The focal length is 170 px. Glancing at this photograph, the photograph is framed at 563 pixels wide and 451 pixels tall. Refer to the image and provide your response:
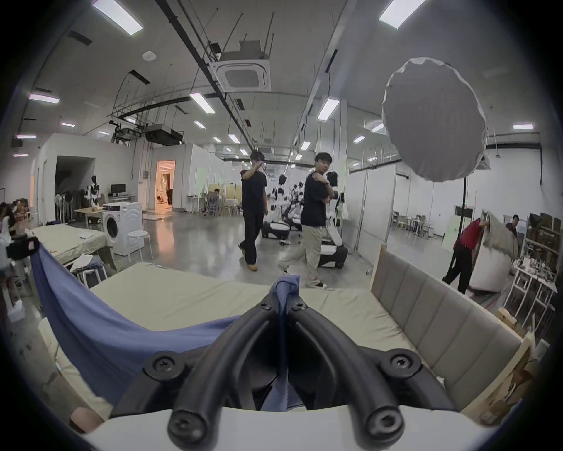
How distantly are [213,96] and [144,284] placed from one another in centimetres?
476.9

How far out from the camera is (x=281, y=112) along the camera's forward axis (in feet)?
21.24

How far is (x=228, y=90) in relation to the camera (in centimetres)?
270.2

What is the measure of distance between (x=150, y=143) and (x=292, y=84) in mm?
6943

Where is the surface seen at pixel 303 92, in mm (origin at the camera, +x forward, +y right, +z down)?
(5164, 878, -5240)

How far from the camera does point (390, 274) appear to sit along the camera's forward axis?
0.92 meters

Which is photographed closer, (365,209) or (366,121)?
(365,209)

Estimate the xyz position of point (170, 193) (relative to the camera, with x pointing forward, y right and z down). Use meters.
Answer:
(6.924, -5.396, -1.576)

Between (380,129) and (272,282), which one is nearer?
(272,282)

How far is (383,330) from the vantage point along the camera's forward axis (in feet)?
2.26

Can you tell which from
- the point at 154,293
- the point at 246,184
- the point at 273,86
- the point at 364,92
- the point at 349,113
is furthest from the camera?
the point at 349,113

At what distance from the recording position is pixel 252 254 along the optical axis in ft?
8.07

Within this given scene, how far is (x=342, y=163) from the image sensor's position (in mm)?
3530

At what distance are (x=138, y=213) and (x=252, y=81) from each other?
328.1 cm

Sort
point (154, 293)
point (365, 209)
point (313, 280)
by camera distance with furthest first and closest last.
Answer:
point (365, 209) → point (313, 280) → point (154, 293)

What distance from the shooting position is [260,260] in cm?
284.2

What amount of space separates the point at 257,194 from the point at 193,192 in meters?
6.07

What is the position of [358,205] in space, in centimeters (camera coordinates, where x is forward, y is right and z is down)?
(348.7, 174.3, -44.9)

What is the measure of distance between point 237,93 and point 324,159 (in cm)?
651.4

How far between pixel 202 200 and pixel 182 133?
11.506 feet

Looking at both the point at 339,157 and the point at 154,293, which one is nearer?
the point at 154,293

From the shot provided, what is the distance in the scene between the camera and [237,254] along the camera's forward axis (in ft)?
9.74

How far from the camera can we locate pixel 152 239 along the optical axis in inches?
118.58
